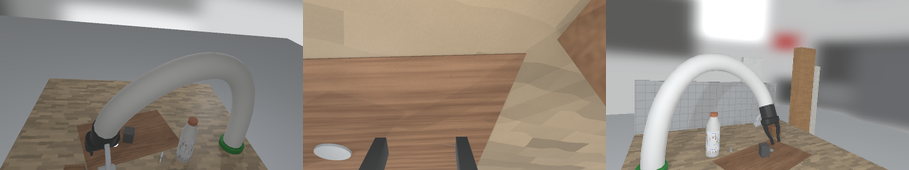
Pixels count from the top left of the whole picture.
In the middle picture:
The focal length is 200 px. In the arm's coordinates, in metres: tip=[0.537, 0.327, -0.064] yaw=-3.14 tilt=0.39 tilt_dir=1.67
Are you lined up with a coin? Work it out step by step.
Coin: at (332, 151)
Where the gripper would land: (421, 132)
Error right in the image ~ -0.060 m
Error up in the image ~ -0.018 m
Image right, in the arm's axes = (cos(yaw), sin(yaw)) = (cos(-3.14), sin(-3.14)) = (-1.000, -0.002)
Image up, in the arm's axes = (-sin(yaw), cos(yaw)) = (0.002, -1.000)
Move = error right * image right + error up * image up = -0.060 * (-1.000, -0.002) + (-0.018) * (0.002, -1.000) = (0.060, 0.018) m
Goal = tip + move = (0.537, 0.327) + (0.060, 0.018) = (0.597, 0.345) m
Distance to move = sqrt(0.060**2 + 0.018**2) = 0.063 m
Lined up (within 0.02 m)? 0.063 >= 0.02, so no
